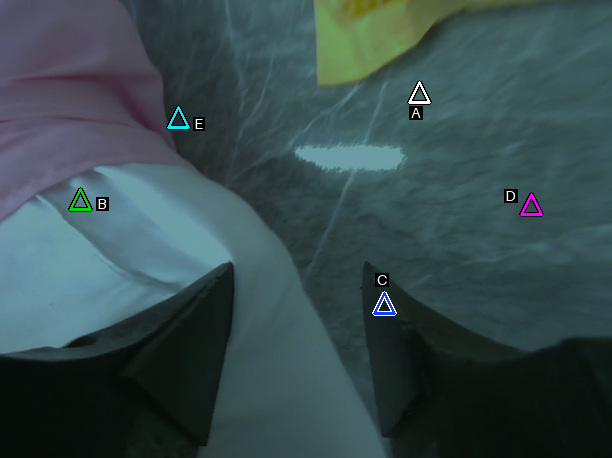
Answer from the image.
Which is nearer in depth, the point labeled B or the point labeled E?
The point labeled B
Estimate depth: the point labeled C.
10.3cm
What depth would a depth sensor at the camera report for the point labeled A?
26.6cm
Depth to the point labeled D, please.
24.3cm
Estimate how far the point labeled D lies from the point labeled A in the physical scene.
10.5cm
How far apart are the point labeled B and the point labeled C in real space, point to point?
14.0cm
